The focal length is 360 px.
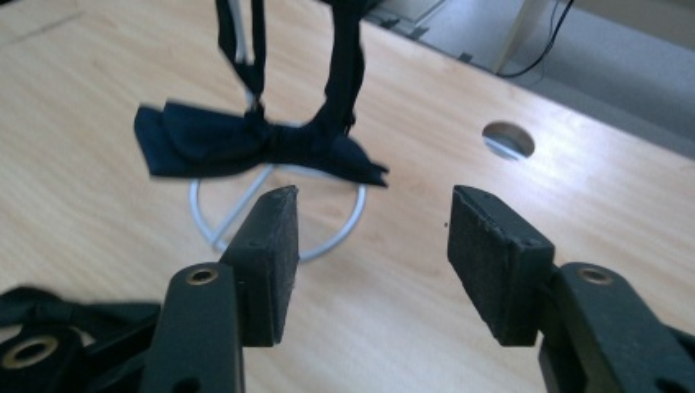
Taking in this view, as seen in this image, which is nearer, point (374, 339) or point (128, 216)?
point (374, 339)

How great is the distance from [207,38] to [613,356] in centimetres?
43.4

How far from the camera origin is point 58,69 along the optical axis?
1.138ft

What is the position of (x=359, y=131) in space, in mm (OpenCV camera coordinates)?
(13, -59, 322)

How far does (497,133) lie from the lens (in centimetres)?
33.4

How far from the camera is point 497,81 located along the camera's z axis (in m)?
0.381

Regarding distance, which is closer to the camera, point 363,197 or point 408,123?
point 363,197

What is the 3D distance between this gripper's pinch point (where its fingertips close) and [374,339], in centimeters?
13.9

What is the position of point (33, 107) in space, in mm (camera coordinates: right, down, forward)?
(-279, -81, 316)

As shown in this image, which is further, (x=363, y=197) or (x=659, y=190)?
(x=659, y=190)

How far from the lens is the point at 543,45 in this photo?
1529 millimetres

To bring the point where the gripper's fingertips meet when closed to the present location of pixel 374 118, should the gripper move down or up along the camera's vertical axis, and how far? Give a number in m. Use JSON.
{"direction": "up", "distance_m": 0.082}

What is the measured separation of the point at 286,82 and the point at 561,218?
27.6cm

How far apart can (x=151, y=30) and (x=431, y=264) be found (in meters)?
0.387

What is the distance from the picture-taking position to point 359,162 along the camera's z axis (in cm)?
16.8

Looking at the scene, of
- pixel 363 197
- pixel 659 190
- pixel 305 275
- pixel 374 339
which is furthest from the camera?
pixel 659 190

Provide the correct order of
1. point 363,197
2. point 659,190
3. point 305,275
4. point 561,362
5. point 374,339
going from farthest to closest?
point 659,190, point 363,197, point 305,275, point 374,339, point 561,362

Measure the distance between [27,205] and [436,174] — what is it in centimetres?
31.6

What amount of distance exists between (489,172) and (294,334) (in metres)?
0.206

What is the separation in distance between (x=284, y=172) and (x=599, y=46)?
1939 millimetres

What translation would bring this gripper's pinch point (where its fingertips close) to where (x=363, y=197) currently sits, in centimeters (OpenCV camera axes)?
(0.4, -0.8, 16.7)

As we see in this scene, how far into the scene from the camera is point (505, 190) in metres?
0.296

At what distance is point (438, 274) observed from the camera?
0.251 m

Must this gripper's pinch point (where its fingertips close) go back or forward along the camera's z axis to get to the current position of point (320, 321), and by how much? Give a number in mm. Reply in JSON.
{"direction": "forward", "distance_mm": 116}

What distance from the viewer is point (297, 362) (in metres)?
0.214

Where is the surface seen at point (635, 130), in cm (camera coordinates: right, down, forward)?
(109.3, -25.4, 133.2)

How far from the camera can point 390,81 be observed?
0.368m
